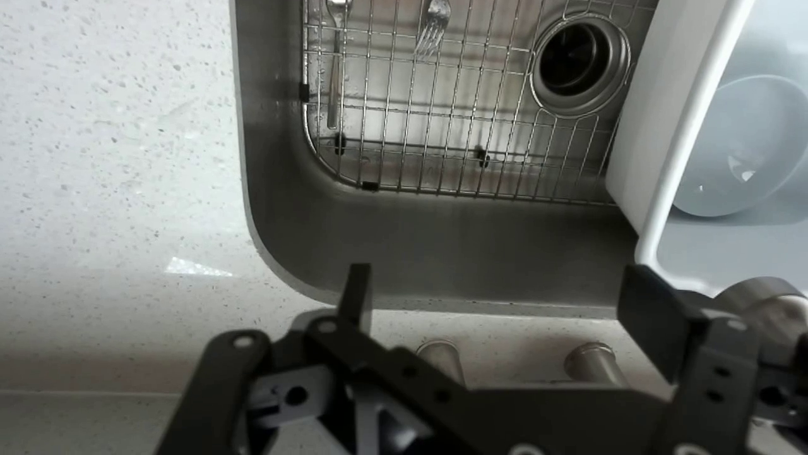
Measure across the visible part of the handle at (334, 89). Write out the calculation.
Real size ≈ 11.2 cm
Edge pixels: (332, 129), (339, 30)
Size in the image = √((339 − 332)² + (129 − 30)²) = 99 px
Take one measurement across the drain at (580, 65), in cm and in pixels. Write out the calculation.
Real size ≈ 12.3 cm
Edge pixels: (529, 65), (629, 65)
Size in the image = 629 − 529 = 100 px
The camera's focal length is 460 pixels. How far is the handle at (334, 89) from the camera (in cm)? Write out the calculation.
Distance = focal length × real size / size in the image = 460 × 11.2 / 99 = 52.0 cm
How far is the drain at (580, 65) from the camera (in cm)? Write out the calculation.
Distance = focal length × real size / size in the image = 460 × 12.3 / 100 = 56.6 cm
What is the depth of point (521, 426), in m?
0.077
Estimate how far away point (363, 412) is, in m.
0.096
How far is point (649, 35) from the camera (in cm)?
51.4
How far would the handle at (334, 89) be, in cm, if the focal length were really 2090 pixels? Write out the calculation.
Distance = focal length × real size / size in the image = 2090 × 11.2 / 99 = 236.4 cm
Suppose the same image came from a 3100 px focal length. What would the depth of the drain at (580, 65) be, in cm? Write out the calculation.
Distance = focal length × real size / size in the image = 3100 × 12.3 / 100 = 381.3 cm
